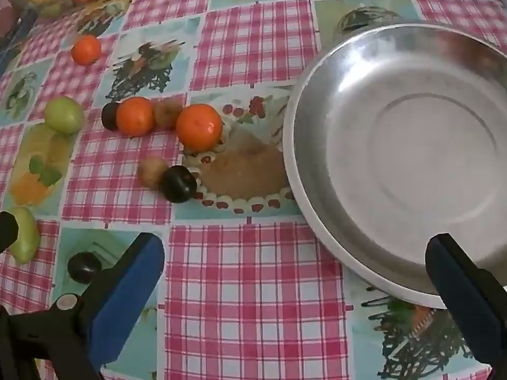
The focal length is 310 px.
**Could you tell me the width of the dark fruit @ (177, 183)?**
2.6 cm.

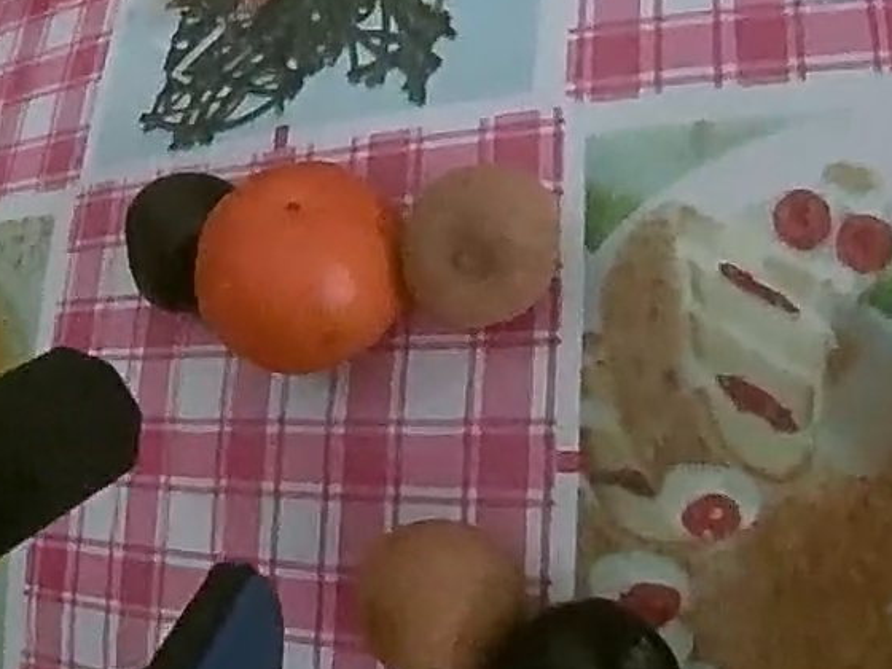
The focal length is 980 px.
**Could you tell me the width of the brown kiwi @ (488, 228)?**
2.4 cm.

